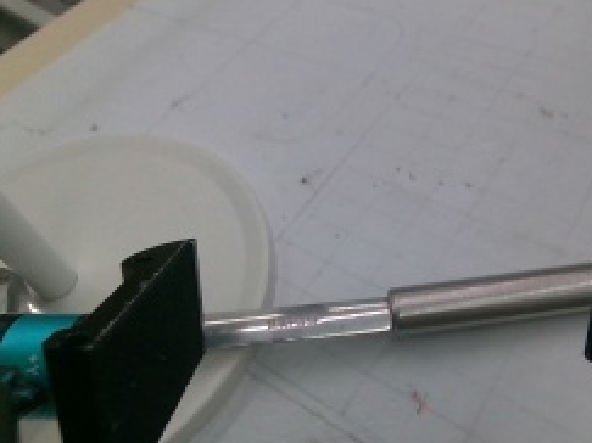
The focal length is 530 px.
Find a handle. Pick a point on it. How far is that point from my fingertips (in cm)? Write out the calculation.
Where the fingertips would meet: pixel (388, 280), depth ≈ 11.4 cm
Handle: pixel (490, 295), depth ≈ 22.7 cm
Forward = object depth - fingertip depth = 22.7 - 11.4 = 11.3 cm
Right of the fingertips ≈ 5.3 cm
Down from the fingertips ≈ 1.4 cm
Straight-line distance = √(forward² + right² + down²) = √(11.3² + 5.3² + 1.4²) = 12.6 cm
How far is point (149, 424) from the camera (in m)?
0.081
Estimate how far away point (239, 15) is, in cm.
41.0
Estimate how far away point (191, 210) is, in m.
0.280
